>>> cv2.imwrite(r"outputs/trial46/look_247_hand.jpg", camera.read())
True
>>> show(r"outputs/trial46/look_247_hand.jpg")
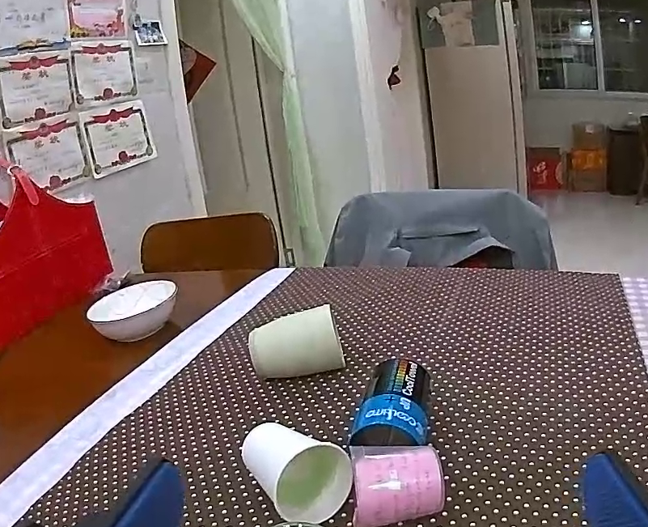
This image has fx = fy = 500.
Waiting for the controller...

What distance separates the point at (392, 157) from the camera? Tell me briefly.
The depth of the point at (392, 157) is 2771 mm.
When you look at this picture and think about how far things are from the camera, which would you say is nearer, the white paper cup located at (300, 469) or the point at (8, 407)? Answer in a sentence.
Weighing the white paper cup located at (300, 469) against the point at (8, 407) for camera distance, the nearer is the white paper cup located at (300, 469).
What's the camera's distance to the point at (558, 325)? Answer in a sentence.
The z-distance from the camera to the point at (558, 325) is 609 mm.
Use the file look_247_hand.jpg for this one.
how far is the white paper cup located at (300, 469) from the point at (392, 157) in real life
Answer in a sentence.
The real-world distance between the point at (392, 157) and the white paper cup located at (300, 469) is approximately 2542 mm.
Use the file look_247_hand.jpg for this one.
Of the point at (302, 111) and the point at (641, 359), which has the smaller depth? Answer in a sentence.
Comparing the point at (302, 111) with the point at (641, 359), the nearer to the camera is the point at (641, 359).
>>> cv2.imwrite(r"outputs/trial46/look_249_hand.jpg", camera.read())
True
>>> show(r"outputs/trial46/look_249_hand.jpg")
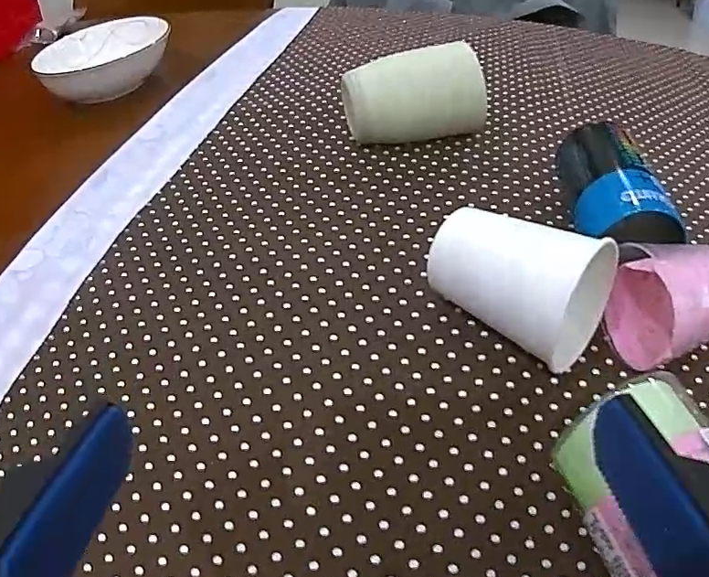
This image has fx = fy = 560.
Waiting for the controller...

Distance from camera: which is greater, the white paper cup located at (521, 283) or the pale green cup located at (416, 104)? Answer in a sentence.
Between the white paper cup located at (521, 283) and the pale green cup located at (416, 104), the more distant from the lens is the pale green cup.
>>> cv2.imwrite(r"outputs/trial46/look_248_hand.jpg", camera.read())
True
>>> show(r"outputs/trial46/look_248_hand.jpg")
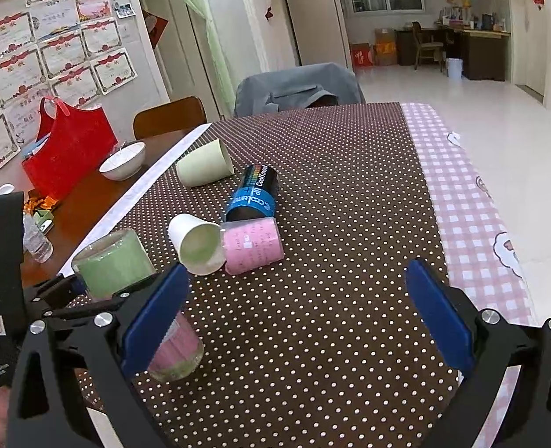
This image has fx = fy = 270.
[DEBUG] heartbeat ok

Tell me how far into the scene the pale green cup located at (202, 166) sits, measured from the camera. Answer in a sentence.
From the viewpoint of this photo, the pale green cup located at (202, 166) is 506 mm away.
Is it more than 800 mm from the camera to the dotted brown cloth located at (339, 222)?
No.
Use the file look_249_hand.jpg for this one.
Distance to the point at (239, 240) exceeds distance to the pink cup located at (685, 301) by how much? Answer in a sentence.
The point at (239, 240) is more remote from the camera than the pink cup located at (685, 301) by 126 mm.
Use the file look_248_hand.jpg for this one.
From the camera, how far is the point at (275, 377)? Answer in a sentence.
From the lens, the point at (275, 377) is about 235 mm away.
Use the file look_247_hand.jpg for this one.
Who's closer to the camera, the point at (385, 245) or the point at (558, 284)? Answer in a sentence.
The point at (385, 245) and the point at (558, 284) differ in depth, and the closer of them is the point at (558, 284).
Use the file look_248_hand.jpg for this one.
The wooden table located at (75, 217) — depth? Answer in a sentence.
The wooden table located at (75, 217) has a depth from the camera of 616 mm.
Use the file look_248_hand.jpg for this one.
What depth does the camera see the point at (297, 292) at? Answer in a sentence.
The point at (297, 292) appears at a camera distance of 307 mm.
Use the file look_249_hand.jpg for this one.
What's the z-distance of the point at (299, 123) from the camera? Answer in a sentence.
Seen from the camera, the point at (299, 123) lies at a depth of 485 mm.
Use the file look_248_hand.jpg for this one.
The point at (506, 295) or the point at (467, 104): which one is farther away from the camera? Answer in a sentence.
Out of the point at (506, 295) and the point at (467, 104), the one further from the camera is the point at (467, 104).
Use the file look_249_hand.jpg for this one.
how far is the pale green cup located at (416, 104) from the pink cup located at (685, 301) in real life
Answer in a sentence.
In the real scene, the pink cup located at (685, 301) and the pale green cup located at (416, 104) are separated by 255 mm, point to point.
